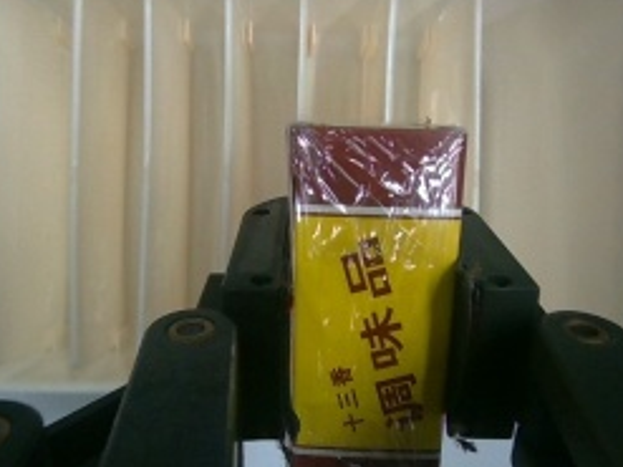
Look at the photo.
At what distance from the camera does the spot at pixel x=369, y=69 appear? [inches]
About 8.7 inches
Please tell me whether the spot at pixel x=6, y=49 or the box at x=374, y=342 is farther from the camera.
The spot at pixel x=6, y=49
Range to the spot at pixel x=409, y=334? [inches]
About 3.3 inches
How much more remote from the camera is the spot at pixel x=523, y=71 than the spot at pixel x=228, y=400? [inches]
About 5.9 inches
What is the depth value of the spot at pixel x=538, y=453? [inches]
About 2.7 inches
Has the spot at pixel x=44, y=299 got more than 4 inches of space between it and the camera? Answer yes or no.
Yes
